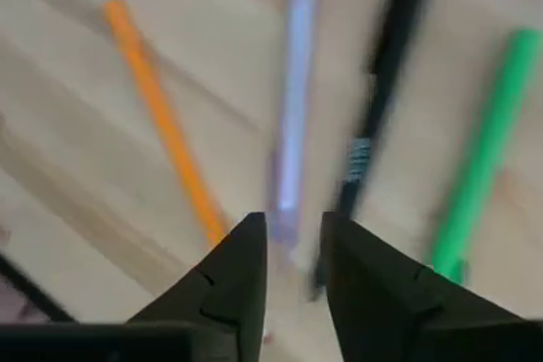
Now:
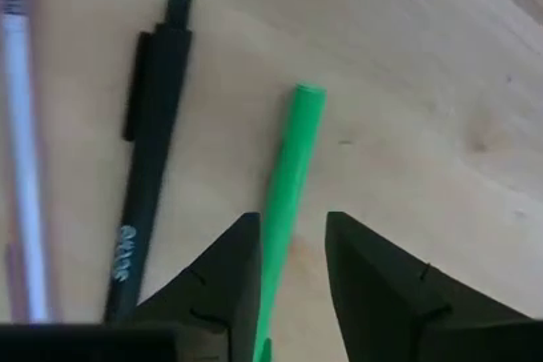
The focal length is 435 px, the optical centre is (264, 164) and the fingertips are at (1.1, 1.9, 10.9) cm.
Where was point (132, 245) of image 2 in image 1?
[364, 153]
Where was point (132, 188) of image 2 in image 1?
[372, 110]
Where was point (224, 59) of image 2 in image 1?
[456, 10]
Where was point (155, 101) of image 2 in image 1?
[397, 43]
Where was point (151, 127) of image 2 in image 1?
[387, 64]
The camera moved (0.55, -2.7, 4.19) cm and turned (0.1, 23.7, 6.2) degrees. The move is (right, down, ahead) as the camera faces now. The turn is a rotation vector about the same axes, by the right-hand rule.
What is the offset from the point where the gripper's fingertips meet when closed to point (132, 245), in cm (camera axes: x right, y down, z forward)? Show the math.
Match in image 1: (364, 153)
Lens distortion: small
Without the rotation = (364, 153) rotated by (-0.1, -23.7, -6.2) degrees = (180, 153)
Parallax in y = 153 - 245 = -92 px
Pixels from centre = 153 - 164 = -11 px
Depth = (focal length * move down - pixels from centre * move ahead) / parallax = (435 * (-2.7) - (-11) * 4.19) / (-92) = (-1174.5 - (-46.09)) / (-92) = -1128.41 / (-92) = 12.3 cm
Right of the camera = (x - centre x) * depth / focal length = (132 - 264) * 12.3 / 435 = -3.7 cm
Down from the camera = (y - centre y) * depth / focal length = (245 - 164) * 12.3 / 435 = 2.3 cm
Offset = (right, down, depth) - fingertips = (-3.7, 2.3, 12.3) - (1.1, 1.9, 10.9) = (-4.8, 0.4, 1.4) cm
Between the fingers? maybe
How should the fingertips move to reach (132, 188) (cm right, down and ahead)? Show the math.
Match in image 1: (372, 110)
Lens distortion: small
Without the rotation = (372, 110) rotated by (-0.1, -23.7, -6.2) degrees = (183, 110)
Parallax in y = 110 - 188 = -78 px
Pixels from centre = 110 - 164 = -54 px
Depth = (focal length * move down - pixels from centre * move ahead) / parallax = (435 * (-2.7) - (-54) * 4.19) / (-78) = (-1174.5 - (-226.26)) / (-78) = -948.24 / (-78) = 12.2 cm
Right of the camera = (x - centre x) * depth / focal length = (132 - 264) * 12.2 / 435 = -3.7 cm
Down from the camera = (y - centre y) * depth / focal length = (188 - 164) * 12.2 / 435 = 0.7 cm
Offset = (right, down, depth) - fingertips = (-3.7, 0.7, 12.2) - (1.1, 1.9, 10.9) = (-4.8, -1.2, 1.3) cm
Between the fingers? no
